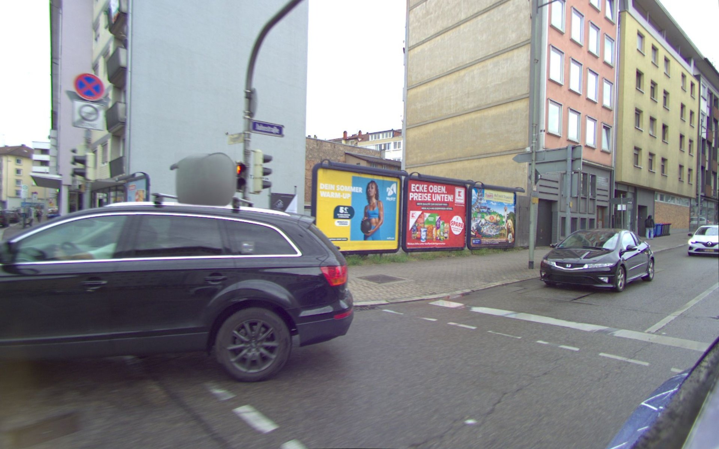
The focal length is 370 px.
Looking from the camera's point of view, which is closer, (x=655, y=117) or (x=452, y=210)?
(x=452, y=210)

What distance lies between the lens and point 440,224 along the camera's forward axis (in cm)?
1501

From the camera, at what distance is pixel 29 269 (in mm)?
3252

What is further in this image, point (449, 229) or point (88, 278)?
point (449, 229)

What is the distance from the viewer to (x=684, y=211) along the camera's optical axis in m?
35.7

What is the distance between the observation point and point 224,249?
3.67 meters

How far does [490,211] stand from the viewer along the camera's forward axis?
17.0m

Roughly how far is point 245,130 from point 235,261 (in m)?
4.65

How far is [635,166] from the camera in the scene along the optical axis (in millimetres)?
26679

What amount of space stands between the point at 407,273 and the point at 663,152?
3126cm

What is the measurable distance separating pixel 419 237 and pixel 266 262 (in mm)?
11136

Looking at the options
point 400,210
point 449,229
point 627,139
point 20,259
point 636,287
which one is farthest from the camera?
point 627,139

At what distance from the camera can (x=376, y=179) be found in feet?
42.6

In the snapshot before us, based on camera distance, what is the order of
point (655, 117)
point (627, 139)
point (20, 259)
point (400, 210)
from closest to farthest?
point (20, 259), point (400, 210), point (627, 139), point (655, 117)

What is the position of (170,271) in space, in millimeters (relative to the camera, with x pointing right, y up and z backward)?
(-1727, -464, -3494)

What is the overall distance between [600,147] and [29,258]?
92.4ft

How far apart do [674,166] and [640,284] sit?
3115 centimetres

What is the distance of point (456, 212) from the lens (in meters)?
15.6

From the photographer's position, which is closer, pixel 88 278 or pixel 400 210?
pixel 88 278

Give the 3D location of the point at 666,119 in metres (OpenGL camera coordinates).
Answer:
(25.83, 8.03, -30.75)

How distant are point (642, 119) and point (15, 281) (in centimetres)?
3580

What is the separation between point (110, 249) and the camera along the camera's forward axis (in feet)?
11.8

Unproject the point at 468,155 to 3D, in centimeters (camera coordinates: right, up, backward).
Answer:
(699, 386, -2291)
